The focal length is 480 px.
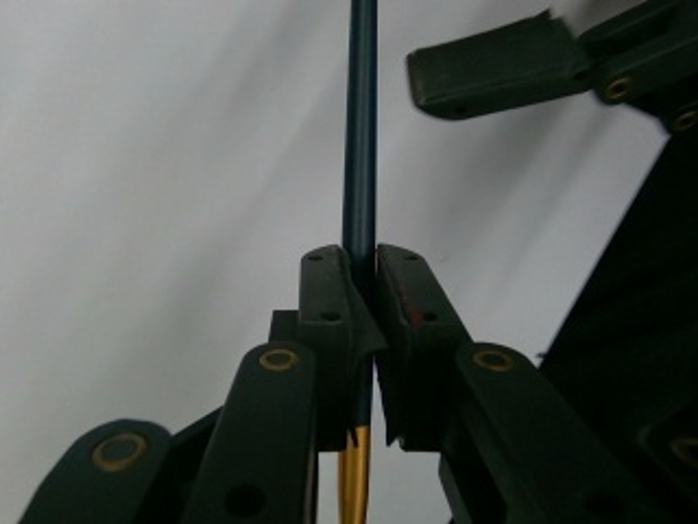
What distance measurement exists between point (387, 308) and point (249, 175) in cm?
10.8

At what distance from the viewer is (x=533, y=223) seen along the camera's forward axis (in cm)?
19.8

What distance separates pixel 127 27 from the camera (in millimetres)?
168

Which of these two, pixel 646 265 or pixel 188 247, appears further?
pixel 646 265

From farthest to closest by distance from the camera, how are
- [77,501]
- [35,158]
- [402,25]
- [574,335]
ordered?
[574,335] > [402,25] > [35,158] > [77,501]

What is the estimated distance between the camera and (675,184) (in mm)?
211

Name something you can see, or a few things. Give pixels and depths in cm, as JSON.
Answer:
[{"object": "thin dark blue stick", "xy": [358, 132], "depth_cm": 9.1}]

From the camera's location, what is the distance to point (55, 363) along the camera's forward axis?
0.168 meters

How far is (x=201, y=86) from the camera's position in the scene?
0.173m

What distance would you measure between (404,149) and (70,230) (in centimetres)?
13.0

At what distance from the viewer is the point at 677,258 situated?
0.217 metres

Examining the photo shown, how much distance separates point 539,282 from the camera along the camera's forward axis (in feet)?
0.655

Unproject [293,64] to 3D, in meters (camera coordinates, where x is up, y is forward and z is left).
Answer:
(0.075, 0.179, 0.021)

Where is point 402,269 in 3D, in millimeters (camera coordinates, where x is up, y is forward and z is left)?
(-1, 91, -10)

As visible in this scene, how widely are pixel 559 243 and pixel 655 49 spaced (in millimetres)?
98

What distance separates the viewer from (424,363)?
76 mm

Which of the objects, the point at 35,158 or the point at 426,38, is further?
the point at 426,38

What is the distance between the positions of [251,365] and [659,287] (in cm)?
21.3
